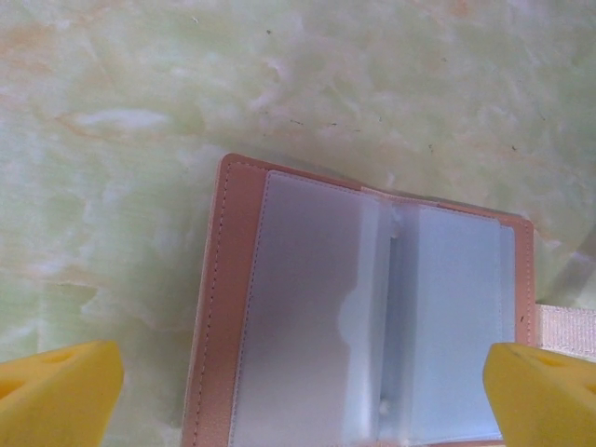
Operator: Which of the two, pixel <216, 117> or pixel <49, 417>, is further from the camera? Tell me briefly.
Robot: Pixel <216, 117>.
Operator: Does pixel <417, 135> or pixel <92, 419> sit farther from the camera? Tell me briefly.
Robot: pixel <417, 135>
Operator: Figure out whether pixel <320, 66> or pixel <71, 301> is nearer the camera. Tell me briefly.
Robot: Looks like pixel <71, 301>.
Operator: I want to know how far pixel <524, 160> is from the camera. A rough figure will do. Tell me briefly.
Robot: Its depth is about 19 cm.
